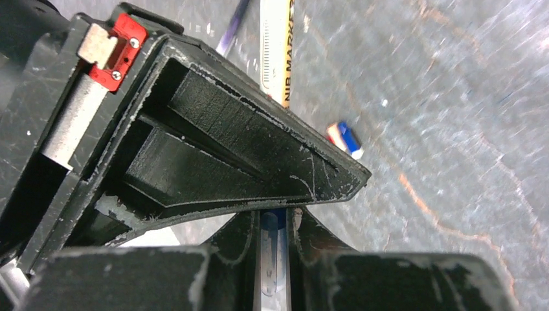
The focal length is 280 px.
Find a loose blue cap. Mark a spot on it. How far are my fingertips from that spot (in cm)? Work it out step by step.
Where the fingertips would meet: at (275, 191), depth ~ 14.9 cm
Loose blue cap: at (346, 138), depth ~ 29.8 cm
Forward = object depth - fingertip depth = 29.8 - 14.9 = 14.9 cm
Right of the fingertips ~ 7.4 cm
Down from the fingertips ~ -3.7 cm
Straight-line distance = sqrt(forward**2 + right**2 + down**2) = sqrt(14.9**2 + 7.4**2 + (-3.7)**2) = 17.0 cm
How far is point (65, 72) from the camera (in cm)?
6.8
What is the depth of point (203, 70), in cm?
7.9
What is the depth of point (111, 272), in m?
0.033
